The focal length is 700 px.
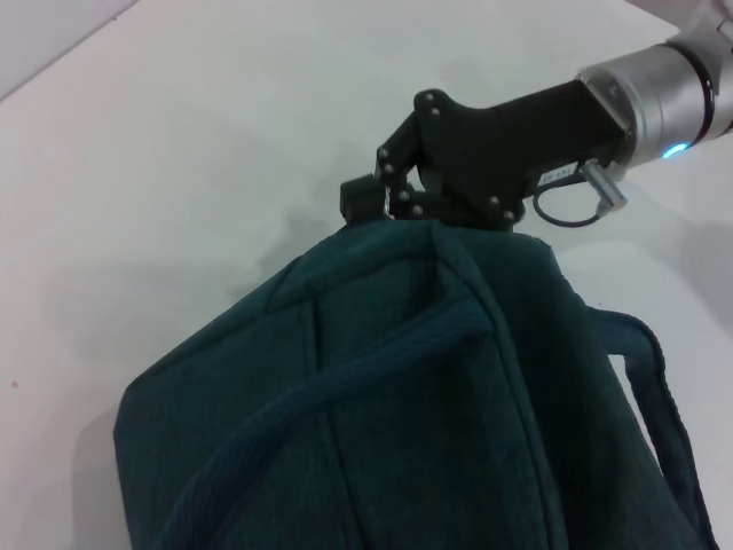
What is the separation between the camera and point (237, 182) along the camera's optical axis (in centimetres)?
44.1

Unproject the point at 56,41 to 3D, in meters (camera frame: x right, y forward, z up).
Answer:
(-0.191, 0.445, 0.149)

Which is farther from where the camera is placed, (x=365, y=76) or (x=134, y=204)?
(x=365, y=76)

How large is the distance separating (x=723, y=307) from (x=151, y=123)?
41.0 cm

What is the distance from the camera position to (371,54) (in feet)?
1.806

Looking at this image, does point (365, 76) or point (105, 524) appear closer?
point (105, 524)

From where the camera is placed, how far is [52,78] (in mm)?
444

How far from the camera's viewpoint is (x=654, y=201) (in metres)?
0.544

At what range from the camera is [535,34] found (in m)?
0.629

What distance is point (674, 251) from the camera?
0.517 meters

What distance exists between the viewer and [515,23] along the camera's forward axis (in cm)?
63.1

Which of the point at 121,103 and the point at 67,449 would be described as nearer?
the point at 67,449

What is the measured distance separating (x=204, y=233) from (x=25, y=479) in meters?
0.163

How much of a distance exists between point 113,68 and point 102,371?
0.727ft

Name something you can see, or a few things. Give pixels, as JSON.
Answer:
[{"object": "bag", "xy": [401, 401]}]

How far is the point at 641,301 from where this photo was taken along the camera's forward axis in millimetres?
480

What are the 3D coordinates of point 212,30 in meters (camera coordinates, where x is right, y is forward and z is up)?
(-0.107, 0.514, 0.181)

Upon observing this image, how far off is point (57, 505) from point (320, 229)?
8.36 inches
